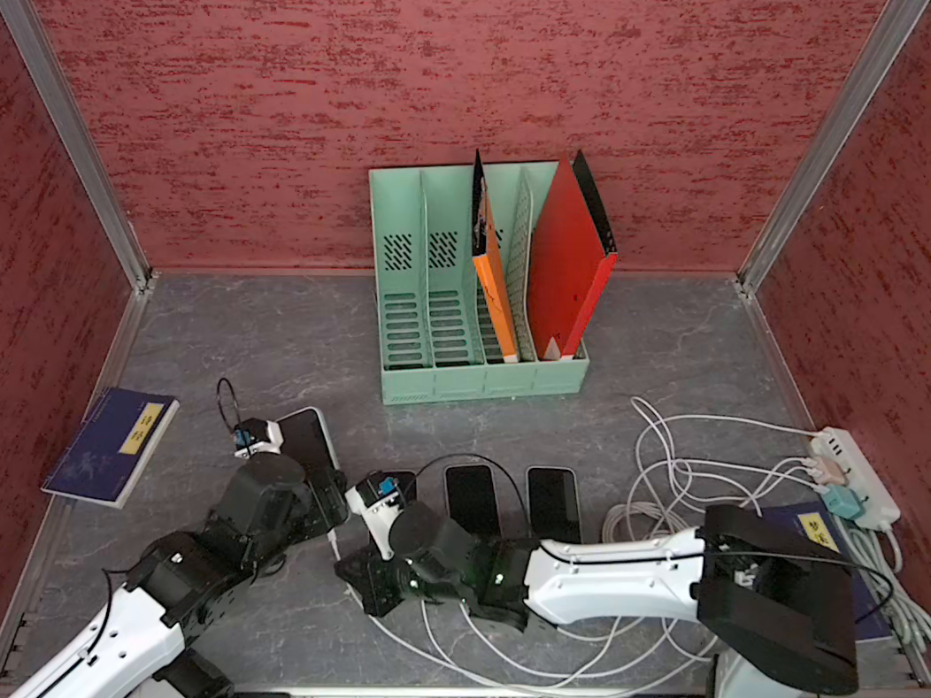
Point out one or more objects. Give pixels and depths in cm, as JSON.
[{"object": "orange folder", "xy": [485, 253], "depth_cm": 82.9}, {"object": "red folder", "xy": [567, 294], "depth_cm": 92.5}, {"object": "green file organizer", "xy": [439, 342], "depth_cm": 112.8}, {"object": "grey patterned folder", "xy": [523, 205], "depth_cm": 104.9}]
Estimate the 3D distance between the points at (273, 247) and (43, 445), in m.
0.51
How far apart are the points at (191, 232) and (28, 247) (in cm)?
31.1
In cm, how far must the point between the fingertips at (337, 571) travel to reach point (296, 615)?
10.7
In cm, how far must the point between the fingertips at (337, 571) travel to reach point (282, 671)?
14.3
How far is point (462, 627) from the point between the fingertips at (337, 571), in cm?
18.4
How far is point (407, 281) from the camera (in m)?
1.18
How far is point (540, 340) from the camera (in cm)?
103.0
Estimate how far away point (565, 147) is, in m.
1.05
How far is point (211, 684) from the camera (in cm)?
66.6
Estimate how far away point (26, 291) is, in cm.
92.5
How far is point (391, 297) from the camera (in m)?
1.19
